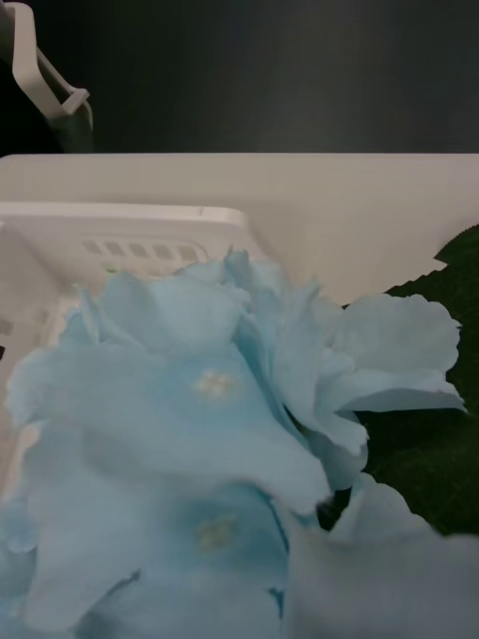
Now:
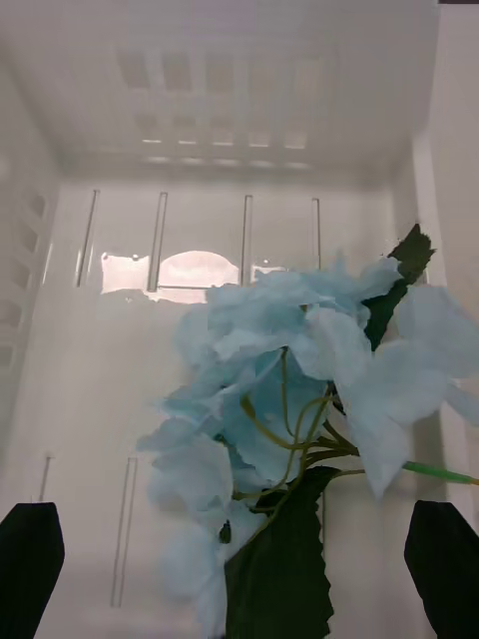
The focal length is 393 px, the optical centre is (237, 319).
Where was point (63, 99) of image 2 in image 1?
[55, 254]
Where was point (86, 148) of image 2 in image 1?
[74, 274]
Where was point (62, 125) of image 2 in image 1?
[58, 264]
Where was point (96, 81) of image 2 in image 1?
[70, 248]
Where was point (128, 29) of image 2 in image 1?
[79, 230]
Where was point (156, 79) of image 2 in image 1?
[101, 248]
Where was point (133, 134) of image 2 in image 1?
[98, 270]
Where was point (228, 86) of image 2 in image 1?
[142, 253]
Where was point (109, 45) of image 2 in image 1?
[72, 235]
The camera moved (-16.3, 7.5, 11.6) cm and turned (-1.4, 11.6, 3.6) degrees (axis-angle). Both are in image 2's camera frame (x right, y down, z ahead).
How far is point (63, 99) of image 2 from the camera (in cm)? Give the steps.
Match in image 1: (55, 254)
Lens distortion: small
With the camera's turn undone = (55, 254) rotated by (1.4, -11.6, -3.6) degrees = (-59, 251)
Disparity in y = 251 - 99 = 152 px
Pixels from centre = 251 - 319 = -68 px
Depth = (focal length * move down - pixels from centre * move ahead) / disparity = (393 * 7.5 - (-68) * 11.6) / 152 = (2947.5 - (-788.8)) / 152 = 3736.3 / 152 = 24.6 cm
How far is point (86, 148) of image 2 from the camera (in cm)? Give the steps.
Match in image 1: (74, 274)
Lens distortion: small
With the camera's turn undone = (74, 274) rotated by (1.4, -11.6, -3.6) degrees = (-33, 273)
Disparity in y = 273 - 148 = 125 px
Pixels from centre = 273 - 319 = -46 px
Depth = (focal length * move down - pixels from centre * move ahead) / disparity = (393 * 7.5 - (-46) * 11.6) / 125 = (2947.5 - (-533.6)) / 125 = 3481.1 / 125 = 27.8 cm
